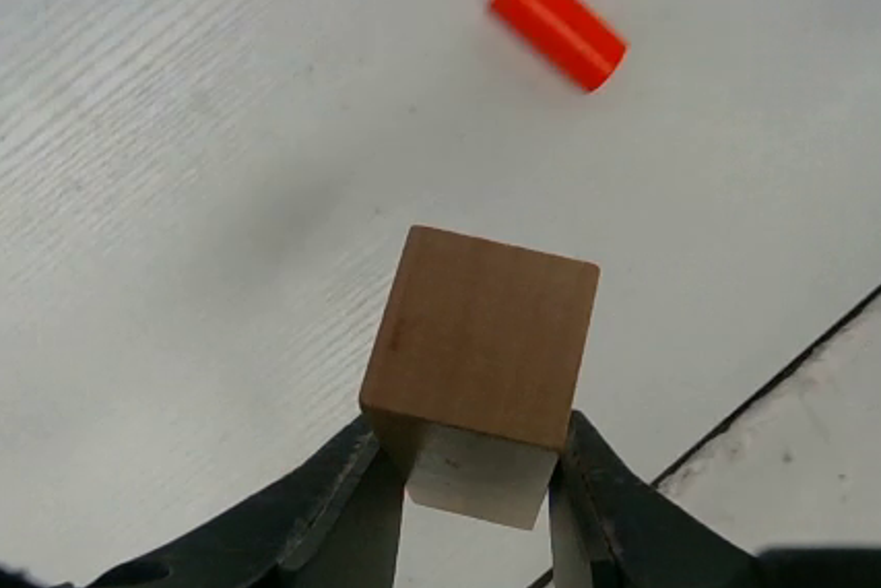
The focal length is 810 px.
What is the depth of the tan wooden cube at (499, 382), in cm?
9.9
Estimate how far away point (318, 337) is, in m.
0.306
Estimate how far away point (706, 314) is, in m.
0.354
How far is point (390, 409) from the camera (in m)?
0.098
